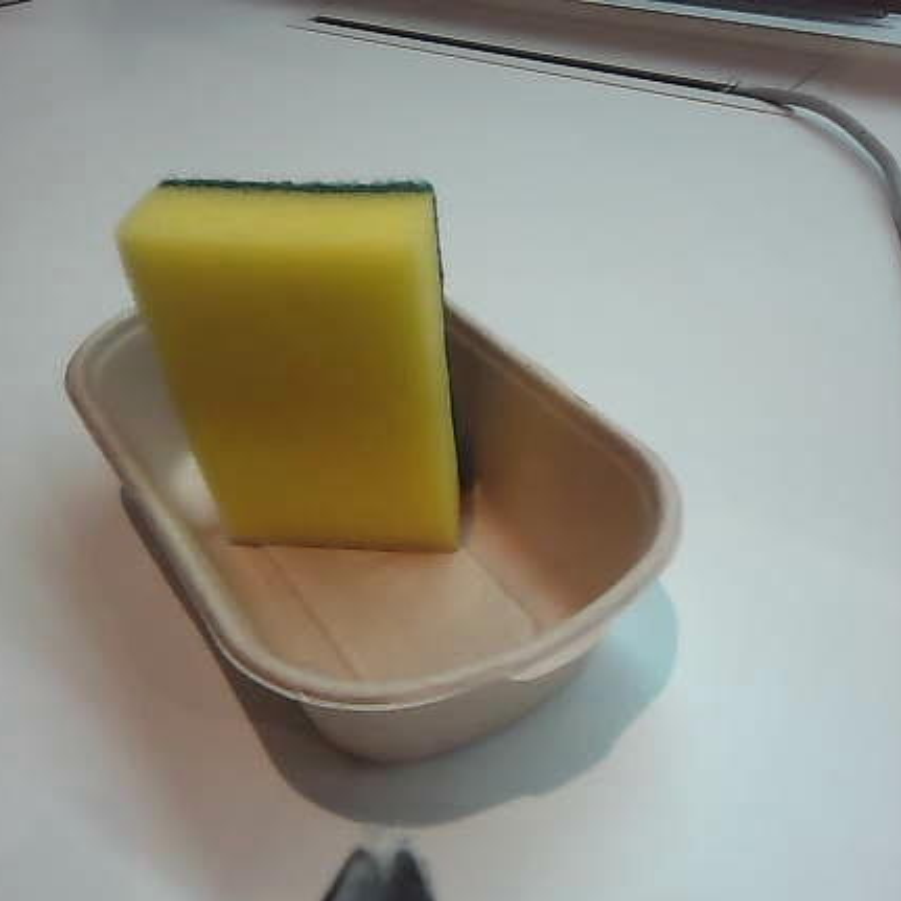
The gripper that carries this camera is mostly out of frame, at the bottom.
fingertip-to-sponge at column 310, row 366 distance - 16 cm
